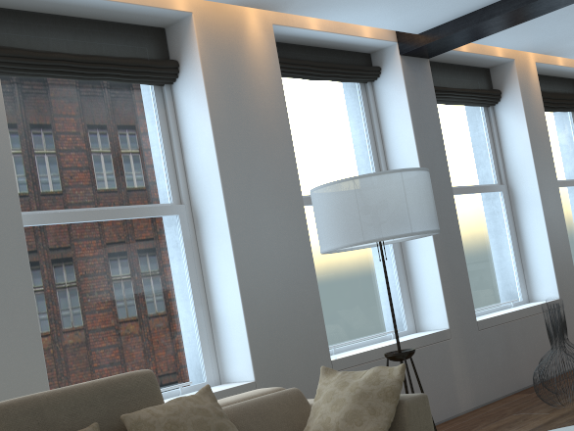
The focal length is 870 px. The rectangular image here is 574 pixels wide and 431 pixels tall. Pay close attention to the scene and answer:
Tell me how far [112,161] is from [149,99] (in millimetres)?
531

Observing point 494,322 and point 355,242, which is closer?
point 355,242

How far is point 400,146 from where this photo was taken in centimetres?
702

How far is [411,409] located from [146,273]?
2016 mm

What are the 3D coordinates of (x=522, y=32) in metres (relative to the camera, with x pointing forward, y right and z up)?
(7.33, 2.00, 1.55)

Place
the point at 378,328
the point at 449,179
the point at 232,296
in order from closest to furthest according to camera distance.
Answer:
the point at 232,296, the point at 378,328, the point at 449,179

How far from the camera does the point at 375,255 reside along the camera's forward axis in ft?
22.4

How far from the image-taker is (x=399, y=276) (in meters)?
6.98

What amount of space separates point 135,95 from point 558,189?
465 centimetres

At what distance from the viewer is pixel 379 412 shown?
3964 millimetres

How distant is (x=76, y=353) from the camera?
489cm

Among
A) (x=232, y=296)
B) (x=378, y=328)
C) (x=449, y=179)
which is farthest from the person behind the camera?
(x=449, y=179)

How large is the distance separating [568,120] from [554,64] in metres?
1.02

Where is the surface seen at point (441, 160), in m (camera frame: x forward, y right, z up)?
(7.12, 1.27, 0.45)

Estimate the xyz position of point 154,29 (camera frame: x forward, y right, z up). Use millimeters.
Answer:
(5643, -845, 1185)

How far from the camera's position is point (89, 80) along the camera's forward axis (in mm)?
5295

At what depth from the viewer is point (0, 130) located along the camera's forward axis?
4458mm

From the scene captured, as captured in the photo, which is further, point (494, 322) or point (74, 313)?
point (494, 322)

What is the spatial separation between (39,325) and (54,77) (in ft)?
4.67

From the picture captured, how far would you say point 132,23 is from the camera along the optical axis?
553 cm

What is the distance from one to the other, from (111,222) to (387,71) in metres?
2.90

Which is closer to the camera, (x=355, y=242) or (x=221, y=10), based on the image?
(x=355, y=242)

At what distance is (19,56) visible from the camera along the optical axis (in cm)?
485
